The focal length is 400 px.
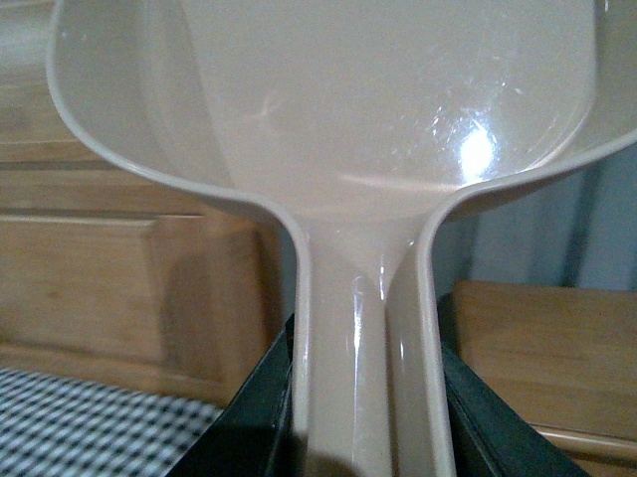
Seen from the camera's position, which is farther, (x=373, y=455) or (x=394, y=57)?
(x=394, y=57)

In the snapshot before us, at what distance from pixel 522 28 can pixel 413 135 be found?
0.07m

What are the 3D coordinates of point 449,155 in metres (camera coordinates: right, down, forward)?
(0.053, -0.036, 0.160)

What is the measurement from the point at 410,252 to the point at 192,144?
13.0cm

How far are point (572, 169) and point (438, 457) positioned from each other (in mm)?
66

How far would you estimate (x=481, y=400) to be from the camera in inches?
2.93

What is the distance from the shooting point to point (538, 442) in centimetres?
6.6

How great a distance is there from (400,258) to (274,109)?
0.366 feet

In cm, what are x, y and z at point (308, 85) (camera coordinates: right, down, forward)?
(-0.5, -7.1, 17.8)

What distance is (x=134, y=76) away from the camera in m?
0.18

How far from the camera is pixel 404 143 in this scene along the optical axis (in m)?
0.17

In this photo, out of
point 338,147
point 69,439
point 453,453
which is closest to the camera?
point 453,453

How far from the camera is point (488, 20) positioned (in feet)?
0.55

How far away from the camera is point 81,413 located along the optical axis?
512 mm

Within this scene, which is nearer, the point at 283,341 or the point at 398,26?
the point at 283,341

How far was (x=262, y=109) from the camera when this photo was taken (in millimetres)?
180

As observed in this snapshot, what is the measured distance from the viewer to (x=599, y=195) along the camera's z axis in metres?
0.73
